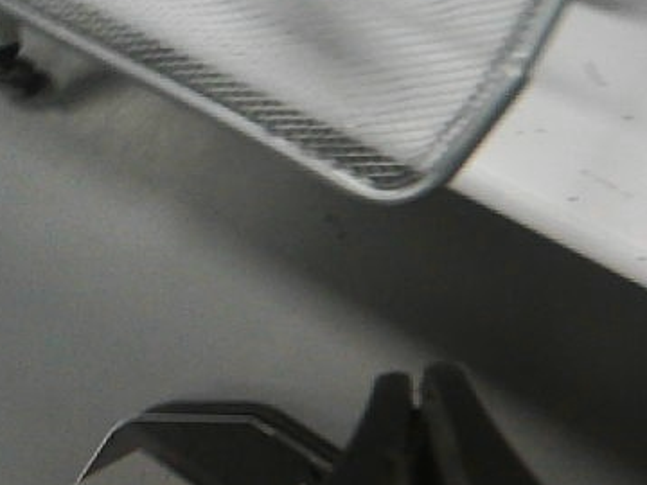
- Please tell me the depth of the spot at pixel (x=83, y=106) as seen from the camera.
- 1331 millimeters.
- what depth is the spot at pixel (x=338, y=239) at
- 1167 millimeters.
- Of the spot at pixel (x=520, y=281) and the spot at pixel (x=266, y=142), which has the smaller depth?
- The spot at pixel (x=266, y=142).
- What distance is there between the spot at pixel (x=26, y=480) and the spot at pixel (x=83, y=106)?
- 519 millimeters.
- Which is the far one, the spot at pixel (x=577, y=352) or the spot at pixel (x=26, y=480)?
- The spot at pixel (x=26, y=480).
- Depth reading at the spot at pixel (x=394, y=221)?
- 1143 millimeters.
